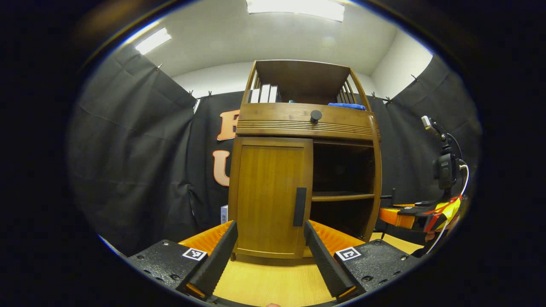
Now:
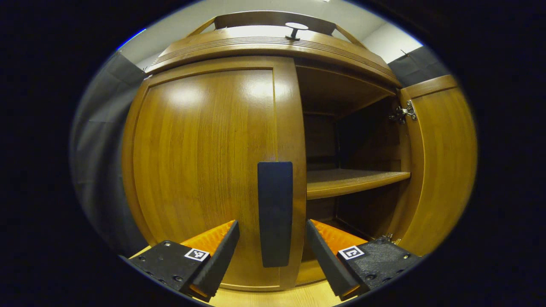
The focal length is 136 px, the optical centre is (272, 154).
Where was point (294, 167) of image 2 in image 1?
[307, 191]
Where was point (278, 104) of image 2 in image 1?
[304, 166]
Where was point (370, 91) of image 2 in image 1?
[357, 147]
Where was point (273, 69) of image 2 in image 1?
[303, 148]
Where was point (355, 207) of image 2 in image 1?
[351, 216]
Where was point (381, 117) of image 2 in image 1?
[367, 159]
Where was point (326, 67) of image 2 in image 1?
[329, 141]
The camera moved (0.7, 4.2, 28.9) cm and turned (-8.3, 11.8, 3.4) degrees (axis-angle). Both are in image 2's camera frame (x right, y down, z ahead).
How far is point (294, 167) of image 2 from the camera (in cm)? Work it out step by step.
Match in image 1: (307, 191)
Lens distortion: too large to triangulate
Estimated depth ≈ 14.3 cm
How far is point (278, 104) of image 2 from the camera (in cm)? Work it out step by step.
Match in image 1: (304, 166)
Lens distortion: too large to triangulate
Estimated depth ≈ 14.9 cm
